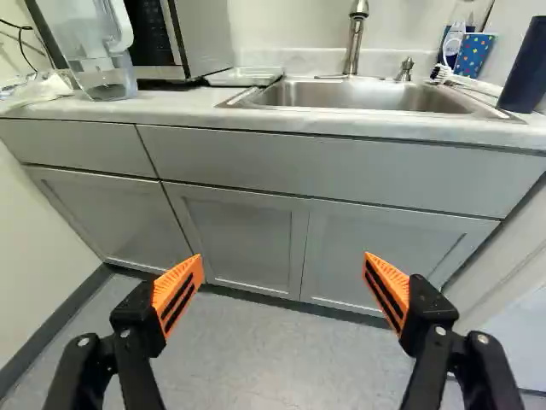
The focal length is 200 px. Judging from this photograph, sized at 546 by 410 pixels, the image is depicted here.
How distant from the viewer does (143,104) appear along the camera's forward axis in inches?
19.92

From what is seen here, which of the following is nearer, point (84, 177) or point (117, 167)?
point (117, 167)

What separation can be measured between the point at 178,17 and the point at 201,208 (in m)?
0.511

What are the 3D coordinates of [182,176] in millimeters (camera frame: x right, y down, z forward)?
(-278, -104, 571)

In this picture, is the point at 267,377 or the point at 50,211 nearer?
the point at 267,377

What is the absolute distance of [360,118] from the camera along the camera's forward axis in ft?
1.298

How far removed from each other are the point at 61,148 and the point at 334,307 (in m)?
1.080

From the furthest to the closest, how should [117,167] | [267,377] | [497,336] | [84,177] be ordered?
[267,377]
[84,177]
[117,167]
[497,336]

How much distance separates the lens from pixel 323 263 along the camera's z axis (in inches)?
27.52

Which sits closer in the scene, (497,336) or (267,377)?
(497,336)

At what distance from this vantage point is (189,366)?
744 millimetres

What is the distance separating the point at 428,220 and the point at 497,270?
21.9 cm

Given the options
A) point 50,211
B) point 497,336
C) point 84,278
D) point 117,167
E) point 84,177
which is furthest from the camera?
point 84,278

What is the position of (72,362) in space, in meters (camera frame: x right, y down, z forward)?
(-0.096, 0.068, 0.090)

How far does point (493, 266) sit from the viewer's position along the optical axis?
51.7cm

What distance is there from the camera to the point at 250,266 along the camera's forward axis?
0.816 m

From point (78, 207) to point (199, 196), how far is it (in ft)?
1.876

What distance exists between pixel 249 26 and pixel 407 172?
85.3cm

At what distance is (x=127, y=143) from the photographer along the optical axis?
0.533 metres

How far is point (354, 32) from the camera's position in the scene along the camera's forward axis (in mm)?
713

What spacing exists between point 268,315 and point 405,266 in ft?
1.906

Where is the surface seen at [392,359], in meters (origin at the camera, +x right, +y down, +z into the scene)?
(0.419, 0.546, 0.757)

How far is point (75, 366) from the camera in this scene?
0.088 meters
